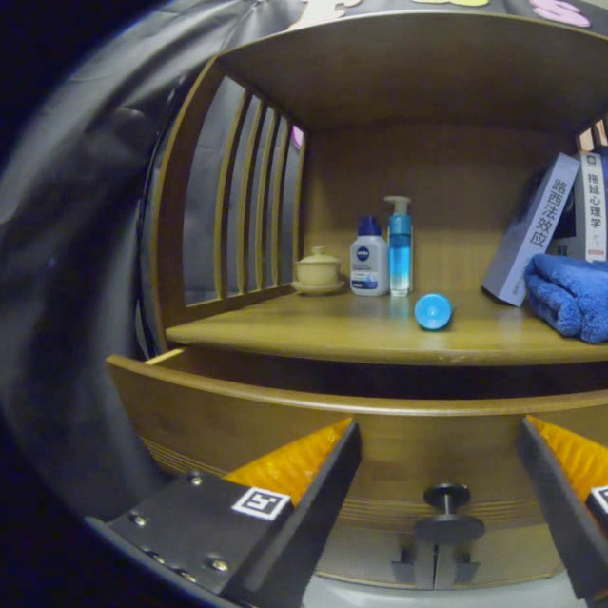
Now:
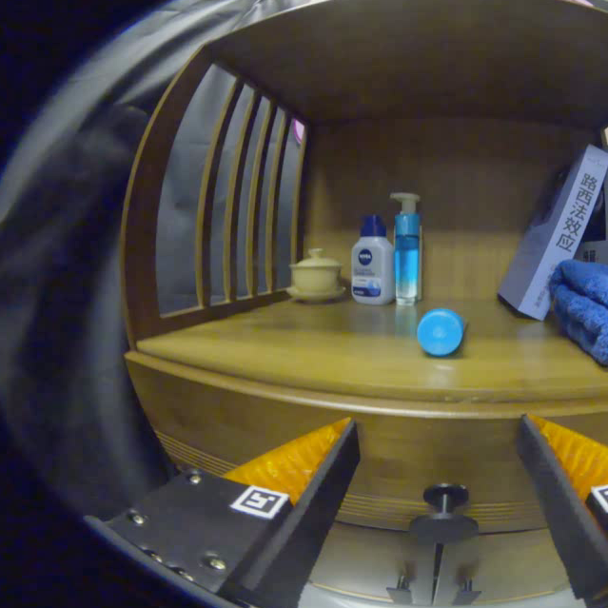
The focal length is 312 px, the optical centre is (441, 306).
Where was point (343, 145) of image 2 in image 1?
[340, 151]
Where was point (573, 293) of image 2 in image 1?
[542, 281]
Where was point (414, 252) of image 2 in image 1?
[406, 249]
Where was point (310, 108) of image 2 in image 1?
[310, 117]
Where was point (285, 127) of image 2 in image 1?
[288, 135]
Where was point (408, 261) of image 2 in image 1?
[401, 257]
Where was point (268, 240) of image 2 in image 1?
[274, 239]
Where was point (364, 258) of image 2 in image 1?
[362, 254]
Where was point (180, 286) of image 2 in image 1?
[192, 283]
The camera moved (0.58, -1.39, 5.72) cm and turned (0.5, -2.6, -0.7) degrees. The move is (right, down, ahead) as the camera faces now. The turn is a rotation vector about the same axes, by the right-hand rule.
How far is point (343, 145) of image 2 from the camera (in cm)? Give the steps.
In image 1: (340, 151)
Lens distortion: too large to triangulate
Depth by eye ≈ 48.3 cm
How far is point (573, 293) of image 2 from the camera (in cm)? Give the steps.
In image 1: (542, 281)
Lens distortion: too large to triangulate
Depth by eye ≈ 25.9 cm
